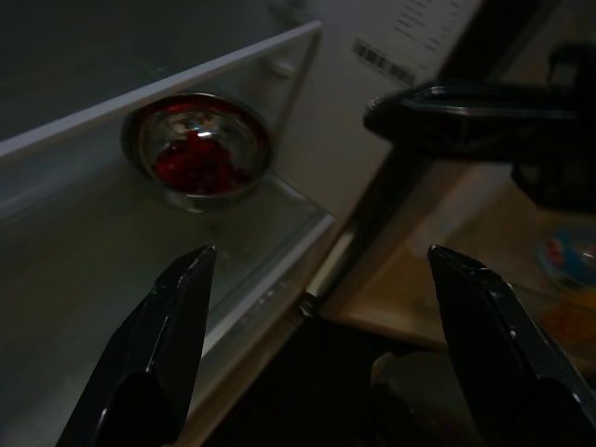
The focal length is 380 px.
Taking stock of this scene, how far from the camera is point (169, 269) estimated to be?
9.1 centimetres

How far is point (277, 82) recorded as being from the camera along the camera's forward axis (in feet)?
1.433

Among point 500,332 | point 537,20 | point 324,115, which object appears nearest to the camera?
point 500,332

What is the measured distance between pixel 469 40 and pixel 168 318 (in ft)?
1.065

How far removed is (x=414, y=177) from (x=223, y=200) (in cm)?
20.7

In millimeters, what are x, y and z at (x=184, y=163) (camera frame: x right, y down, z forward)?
(-140, -71, 458)

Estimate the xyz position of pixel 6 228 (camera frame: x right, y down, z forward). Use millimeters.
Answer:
(-335, 7, 429)

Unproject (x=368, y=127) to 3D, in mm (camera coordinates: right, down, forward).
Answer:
(28, -40, 159)

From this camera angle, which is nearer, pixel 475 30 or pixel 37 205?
pixel 475 30

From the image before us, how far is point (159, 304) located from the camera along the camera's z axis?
0.078 m

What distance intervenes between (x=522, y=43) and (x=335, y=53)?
164 millimetres

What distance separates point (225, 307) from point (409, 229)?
229 millimetres

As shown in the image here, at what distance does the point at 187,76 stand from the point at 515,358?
26.7 centimetres

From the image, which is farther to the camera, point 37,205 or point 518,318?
point 37,205

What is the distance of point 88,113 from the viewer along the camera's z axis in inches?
8.78

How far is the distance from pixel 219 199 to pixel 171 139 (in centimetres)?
11.1

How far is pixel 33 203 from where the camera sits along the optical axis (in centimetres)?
45.3

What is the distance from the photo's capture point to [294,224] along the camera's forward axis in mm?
531

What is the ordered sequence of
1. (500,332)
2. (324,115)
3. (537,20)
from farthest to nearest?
(324,115) > (537,20) > (500,332)

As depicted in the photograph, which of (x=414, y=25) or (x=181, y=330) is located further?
(x=414, y=25)

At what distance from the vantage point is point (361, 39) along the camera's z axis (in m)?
0.351

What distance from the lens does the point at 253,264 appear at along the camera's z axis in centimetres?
48.3

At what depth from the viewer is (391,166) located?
0.406 m
